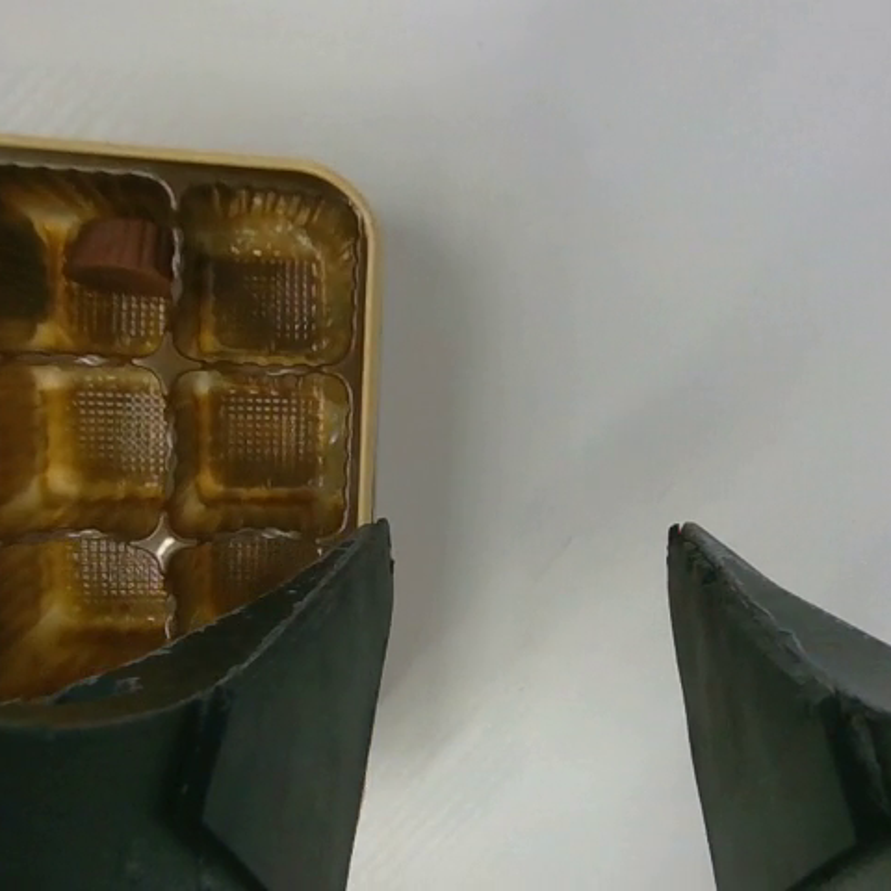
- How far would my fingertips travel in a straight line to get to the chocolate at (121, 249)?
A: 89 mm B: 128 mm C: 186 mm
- B: 128 mm
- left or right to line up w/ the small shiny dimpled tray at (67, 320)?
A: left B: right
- A: left
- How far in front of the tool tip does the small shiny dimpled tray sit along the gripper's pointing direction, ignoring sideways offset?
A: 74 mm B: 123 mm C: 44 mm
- A: 74 mm
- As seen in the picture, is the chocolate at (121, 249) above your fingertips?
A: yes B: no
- A: yes
